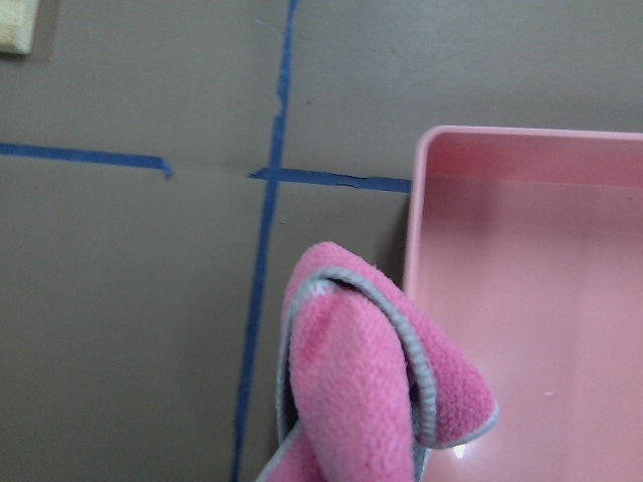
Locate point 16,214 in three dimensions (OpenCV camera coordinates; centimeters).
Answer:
(-24.9, -2.0, 37.7)

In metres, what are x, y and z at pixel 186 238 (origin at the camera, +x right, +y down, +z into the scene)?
(-0.107, -0.001, 0.366)

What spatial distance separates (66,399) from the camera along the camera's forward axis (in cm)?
37.3

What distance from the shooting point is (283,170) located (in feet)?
1.181

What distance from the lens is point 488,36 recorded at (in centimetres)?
35.0

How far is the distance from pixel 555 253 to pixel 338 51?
22.3 centimetres

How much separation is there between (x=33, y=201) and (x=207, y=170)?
146 mm

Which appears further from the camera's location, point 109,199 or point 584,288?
point 109,199

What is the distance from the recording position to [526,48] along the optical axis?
348 millimetres

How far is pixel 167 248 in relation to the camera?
367mm

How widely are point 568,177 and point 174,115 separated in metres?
0.297

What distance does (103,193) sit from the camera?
14.60 inches

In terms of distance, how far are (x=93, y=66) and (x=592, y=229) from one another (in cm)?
40.5

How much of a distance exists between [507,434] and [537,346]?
6.8cm

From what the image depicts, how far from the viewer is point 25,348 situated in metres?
0.376

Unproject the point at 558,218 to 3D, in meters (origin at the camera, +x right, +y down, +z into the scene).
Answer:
(0.174, -0.016, 0.343)

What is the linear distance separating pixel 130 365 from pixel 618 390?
37.1 centimetres

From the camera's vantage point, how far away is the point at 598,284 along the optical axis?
1.116 feet

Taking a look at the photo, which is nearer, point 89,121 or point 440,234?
point 440,234

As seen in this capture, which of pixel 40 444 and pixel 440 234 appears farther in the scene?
pixel 40 444

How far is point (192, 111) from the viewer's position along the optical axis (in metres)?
0.366
